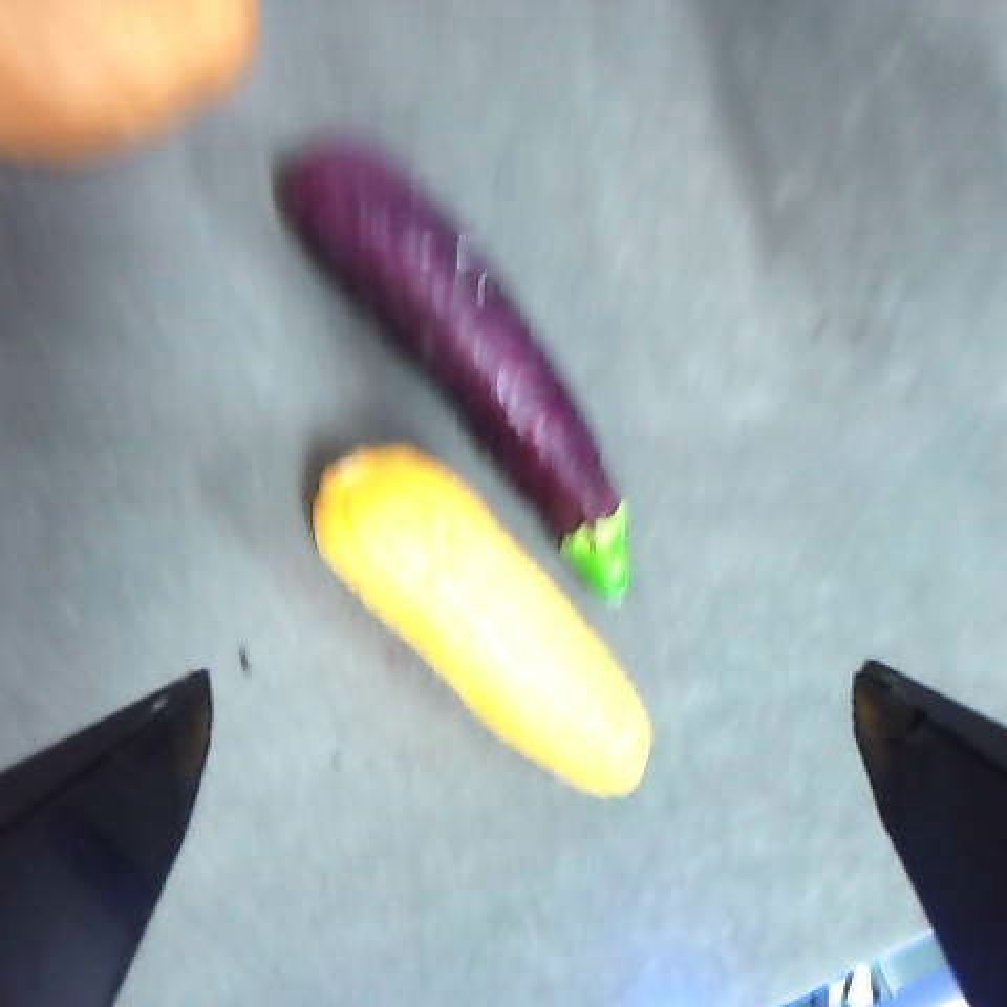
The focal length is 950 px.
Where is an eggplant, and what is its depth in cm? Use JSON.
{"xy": [458, 334], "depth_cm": 28.3}
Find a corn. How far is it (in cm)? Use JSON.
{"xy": [479, 613], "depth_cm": 26.2}
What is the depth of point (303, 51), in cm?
31.3
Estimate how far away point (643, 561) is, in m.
0.34
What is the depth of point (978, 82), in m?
0.51
